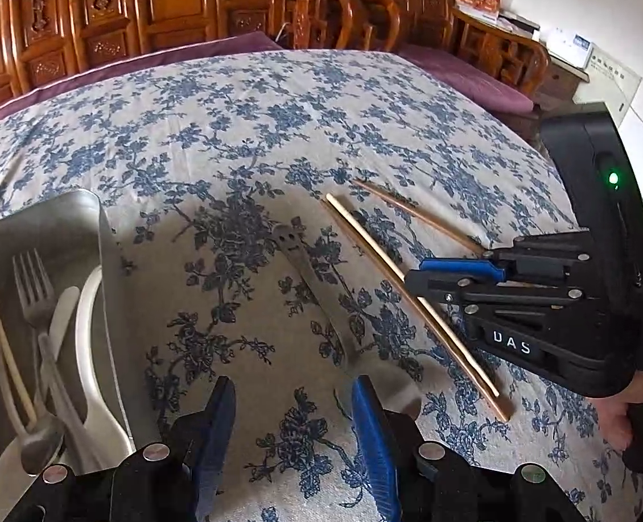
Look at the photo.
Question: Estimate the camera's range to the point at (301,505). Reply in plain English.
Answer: From the viewpoint of this photo, the point at (301,505) is 13.6 centimetres away.

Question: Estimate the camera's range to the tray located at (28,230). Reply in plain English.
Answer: From the viewpoint of this photo, the tray located at (28,230) is 17.7 centimetres away.

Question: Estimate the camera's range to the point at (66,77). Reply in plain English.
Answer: From the viewpoint of this photo, the point at (66,77) is 80.3 centimetres away.

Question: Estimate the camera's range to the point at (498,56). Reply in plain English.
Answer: From the viewpoint of this photo, the point at (498,56) is 108.2 centimetres away.

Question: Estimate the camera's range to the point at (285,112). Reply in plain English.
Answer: From the viewpoint of this photo, the point at (285,112) is 38.2 centimetres away.

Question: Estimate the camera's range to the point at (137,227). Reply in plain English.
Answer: From the viewpoint of this photo, the point at (137,227) is 23.8 centimetres away.

